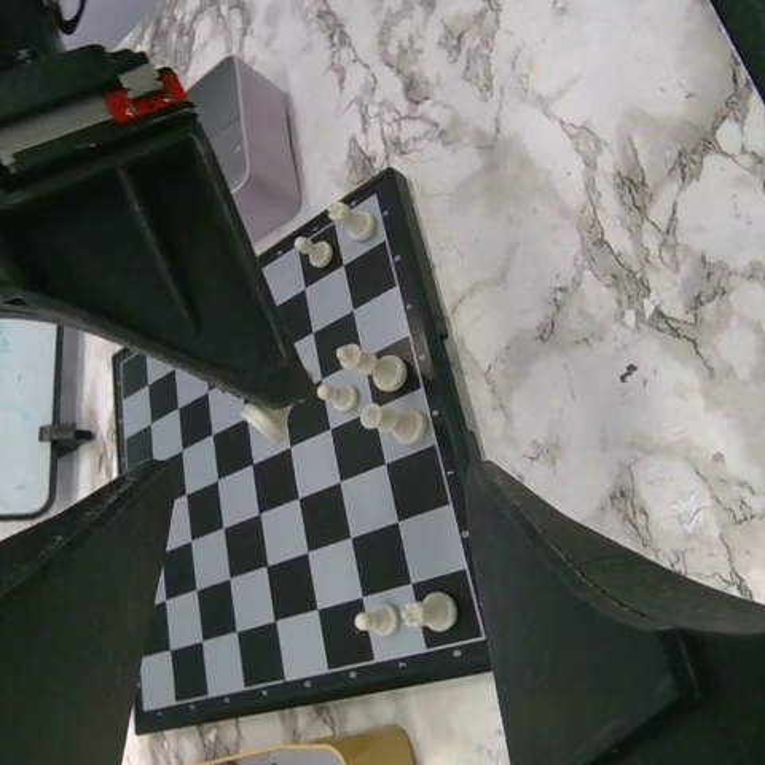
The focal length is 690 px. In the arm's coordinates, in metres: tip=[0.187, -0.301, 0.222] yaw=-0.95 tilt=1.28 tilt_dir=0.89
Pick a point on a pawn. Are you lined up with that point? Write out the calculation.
Pawn: at (360, 223)
Going straight down, the gripper lands at: (640, 541)
Offset right in the picture ≈ -0.125 m
Offset up in the picture ≈ 0.188 m
Picture right, in the arm's axes = (cos(yaw), sin(yaw)) = (cos(-0.95), sin(-0.95)) = (0.582, -0.813)
Picture up, in the arm's axes = (-sin(yaw), cos(yaw)) = (0.813, 0.582)
Move = offset right × picture right + offset up × picture up = -0.125 × (0.582, -0.813) + 0.188 × (0.813, 0.582) = (0.080, 0.211) m
Target = tip + move = (0.187, -0.301) + (0.080, 0.211) = (0.267, -0.090) m
Distance to move = √(0.080² + 0.211²) = 0.226 m
Lined up (within 0.02 m)? 0.226 ≥ 0.02, so no
